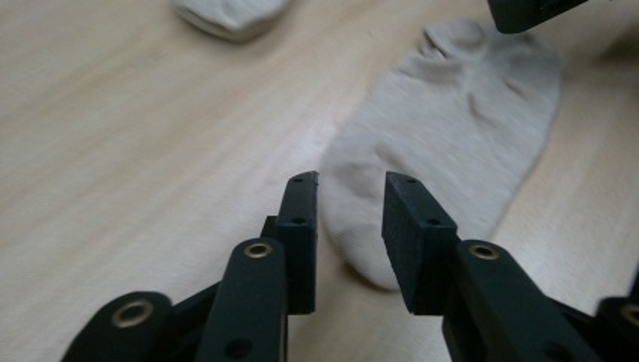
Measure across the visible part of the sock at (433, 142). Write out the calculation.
Actual span ~ 8.5 cm
Endpoints: (372, 93), (508, 202)
Span in the image = sqrt((508 - 372)**2 + (202 - 93)**2) = 174 px
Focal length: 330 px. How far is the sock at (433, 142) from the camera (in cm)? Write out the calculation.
Depth = focal length * actual span / span in the image = 330 * 8.5 / 174 = 16.1 cm
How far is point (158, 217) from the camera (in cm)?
14.0
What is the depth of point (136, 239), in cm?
13.5
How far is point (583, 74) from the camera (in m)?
0.190
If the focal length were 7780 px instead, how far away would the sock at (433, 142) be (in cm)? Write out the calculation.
Depth = focal length * actual span / span in the image = 7780 * 8.5 / 174 = 380.1 cm
